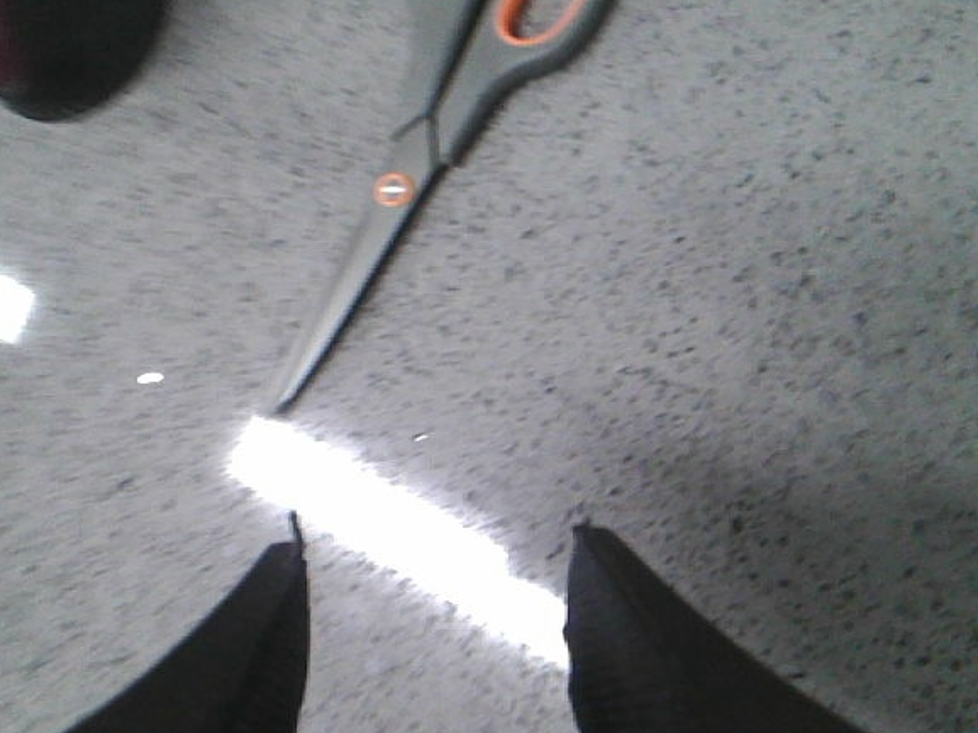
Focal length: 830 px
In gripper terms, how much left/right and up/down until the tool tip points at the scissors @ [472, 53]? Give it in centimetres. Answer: right: 1.1 cm and up: 7.2 cm
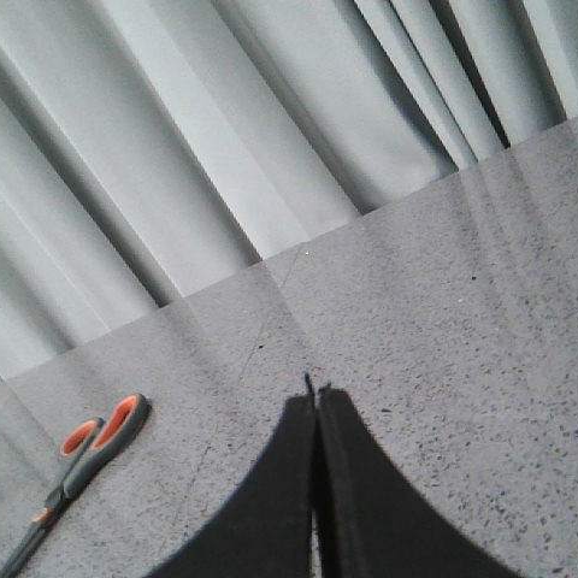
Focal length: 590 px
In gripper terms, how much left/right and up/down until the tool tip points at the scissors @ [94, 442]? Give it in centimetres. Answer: left: 16.3 cm and down: 19.7 cm
